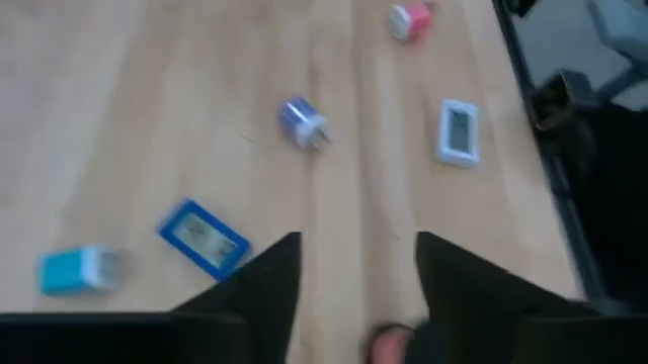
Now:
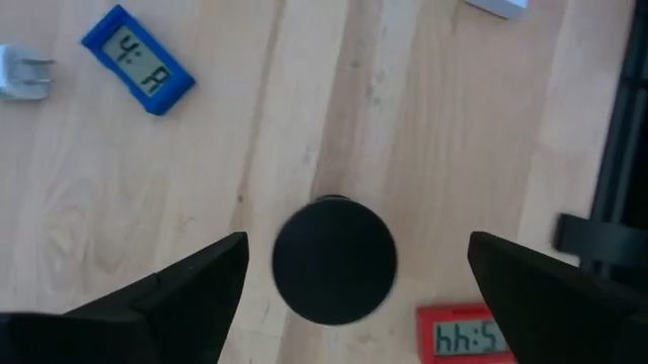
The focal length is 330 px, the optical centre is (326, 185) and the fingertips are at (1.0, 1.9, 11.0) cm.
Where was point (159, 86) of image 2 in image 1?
[225, 256]
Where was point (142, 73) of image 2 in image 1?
[207, 247]
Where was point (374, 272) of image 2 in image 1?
out of view
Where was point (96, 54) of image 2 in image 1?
[167, 238]
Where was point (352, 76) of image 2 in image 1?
[376, 222]
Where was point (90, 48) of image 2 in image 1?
[161, 234]
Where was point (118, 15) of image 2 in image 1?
[186, 205]
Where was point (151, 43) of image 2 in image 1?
[214, 222]
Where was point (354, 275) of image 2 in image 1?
out of view
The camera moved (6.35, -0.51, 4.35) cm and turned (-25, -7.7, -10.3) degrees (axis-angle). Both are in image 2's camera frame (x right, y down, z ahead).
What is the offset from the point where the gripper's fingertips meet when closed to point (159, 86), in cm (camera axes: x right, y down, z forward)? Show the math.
Match in image 1: (225, 256)
Lens distortion: small
Without the rotation = (225, 256) rotated by (25, 7.7, 10.3) degrees = (274, 95)
Shift in x = 274 − 159 = 115 px
Pixels from centre = 274 − 326 = -52 px
Depth = (focal length × move right − pixels from centre × move ahead) / shift = (330 × 6.35 − (-52) × 4.35) / 115 = (2095.5 − (-226.2)) / 115 = 2321.7 / 115 = 20.2 cm
Right of the camera ≈ -10.3 cm
Down from the camera ≈ -6.2 cm
From the fingertips = (right, down, depth) − fingertips = (-10.3, -6.2, 20.2) − (1.0, 1.9, 11.0) = (-11.3, -8.1, 9.2) cm
Between the fingers? no
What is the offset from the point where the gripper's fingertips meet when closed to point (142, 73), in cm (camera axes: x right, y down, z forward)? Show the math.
Match in image 1: (207, 247)
Lens distortion: small
Without the rotation = (207, 247) rotated by (25, 7.7, 10.3) degrees = (257, 83)
Shift in x = 257 − 142 = 115 px
Pixels from centre = 257 − 326 = -69 px
Depth = (focal length × move right − pixels from centre × move ahead) / shift = (330 × 6.35 − (-69) × 4.35) / 115 = (2095.5 − (-300.15)) / 115 = 2395.65 / 115 = 20.8 cm
Right of the camera ≈ -11.7 cm
Down from the camera ≈ -7.2 cm
From the fingertips = (right, down, depth) − fingertips = (-11.7, -7.2, 20.8) − (1.0, 1.9, 11.0) = (-12.7, -9.1, 9.8) cm
Between the fingers? no
